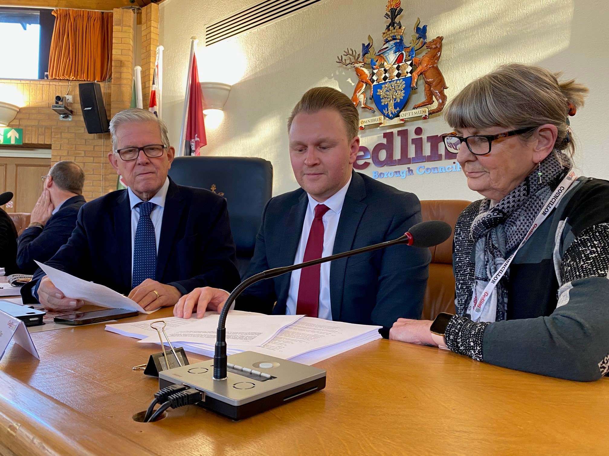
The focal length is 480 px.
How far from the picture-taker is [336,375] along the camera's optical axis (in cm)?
79

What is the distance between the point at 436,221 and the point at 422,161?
2.96 meters

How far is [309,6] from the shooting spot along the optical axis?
4.74 meters

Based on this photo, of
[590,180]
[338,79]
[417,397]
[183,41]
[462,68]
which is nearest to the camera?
[417,397]

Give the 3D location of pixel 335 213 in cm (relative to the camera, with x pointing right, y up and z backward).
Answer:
(11, 5, -173)

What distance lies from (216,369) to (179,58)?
20.5ft

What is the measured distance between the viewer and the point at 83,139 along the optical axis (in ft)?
23.4

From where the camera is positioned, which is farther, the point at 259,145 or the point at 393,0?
the point at 259,145

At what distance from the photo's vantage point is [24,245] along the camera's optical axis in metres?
3.04

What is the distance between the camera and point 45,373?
0.79 metres

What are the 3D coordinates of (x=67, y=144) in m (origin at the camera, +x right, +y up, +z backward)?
(-3.49, 1.24, -7.12)

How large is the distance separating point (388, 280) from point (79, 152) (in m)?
6.72

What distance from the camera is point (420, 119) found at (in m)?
3.79

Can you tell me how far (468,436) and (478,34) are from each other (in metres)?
3.51

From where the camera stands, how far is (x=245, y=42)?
544 cm

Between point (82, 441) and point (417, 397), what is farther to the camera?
point (417, 397)

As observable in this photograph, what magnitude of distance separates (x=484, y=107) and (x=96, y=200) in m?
1.61

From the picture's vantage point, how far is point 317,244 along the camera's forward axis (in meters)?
1.67

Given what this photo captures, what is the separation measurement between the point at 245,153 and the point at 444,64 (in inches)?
97.3

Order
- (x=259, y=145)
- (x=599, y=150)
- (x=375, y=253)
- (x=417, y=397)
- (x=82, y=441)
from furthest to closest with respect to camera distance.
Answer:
(x=259, y=145)
(x=599, y=150)
(x=375, y=253)
(x=417, y=397)
(x=82, y=441)

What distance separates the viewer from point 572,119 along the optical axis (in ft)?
9.80

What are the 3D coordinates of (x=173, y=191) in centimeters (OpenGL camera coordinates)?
(-57, 16, -211)

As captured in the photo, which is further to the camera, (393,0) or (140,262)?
(393,0)
